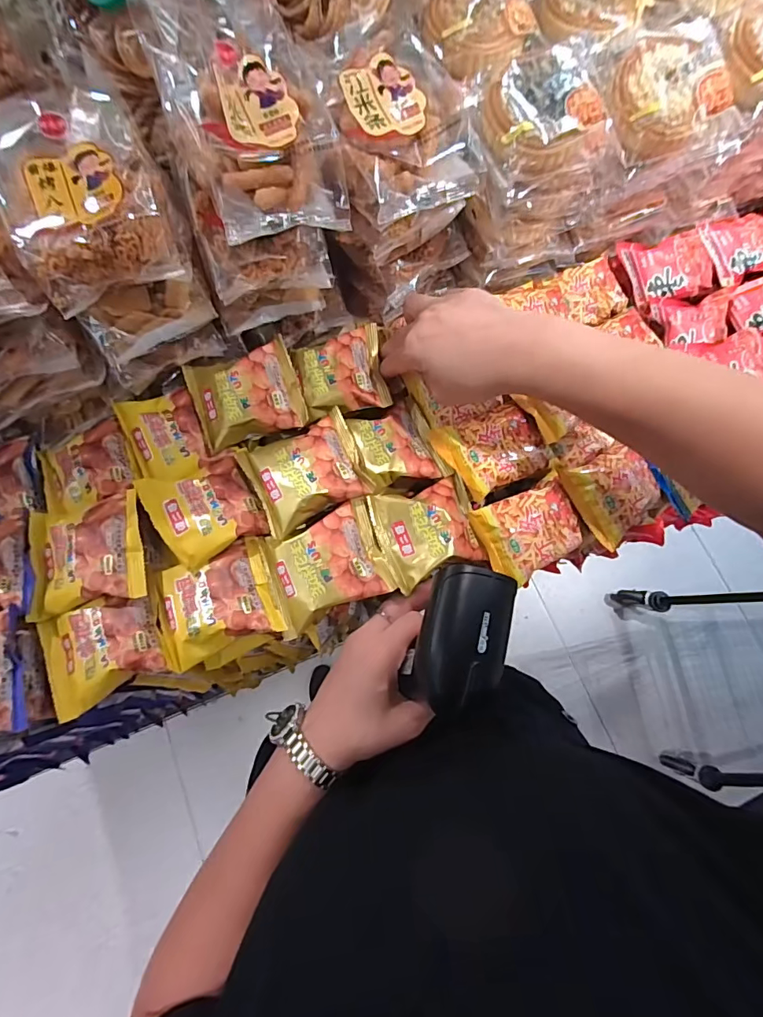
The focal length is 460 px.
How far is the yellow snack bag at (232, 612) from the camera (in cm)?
35.4
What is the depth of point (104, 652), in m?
0.33
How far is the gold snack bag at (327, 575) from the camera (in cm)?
36.8
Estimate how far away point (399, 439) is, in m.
0.40
